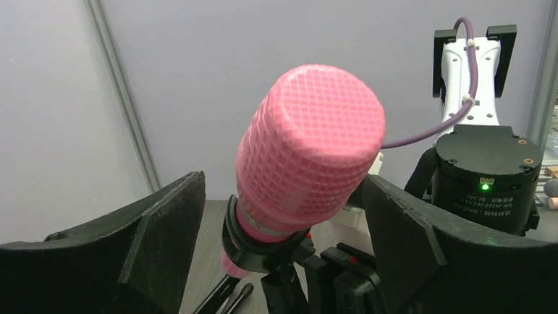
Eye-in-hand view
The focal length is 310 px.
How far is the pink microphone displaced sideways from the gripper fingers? 0.8 centimetres right
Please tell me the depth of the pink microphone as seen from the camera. 8.2 centimetres
